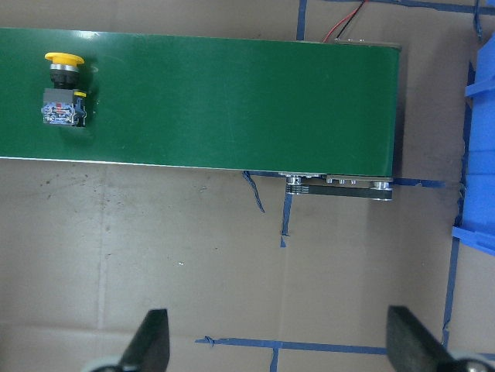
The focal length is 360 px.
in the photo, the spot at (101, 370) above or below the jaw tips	below
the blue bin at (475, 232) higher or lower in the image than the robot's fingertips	higher
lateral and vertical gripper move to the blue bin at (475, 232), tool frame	27.0 cm to the right / 3.2 cm down
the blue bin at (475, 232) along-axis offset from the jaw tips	28.8 cm
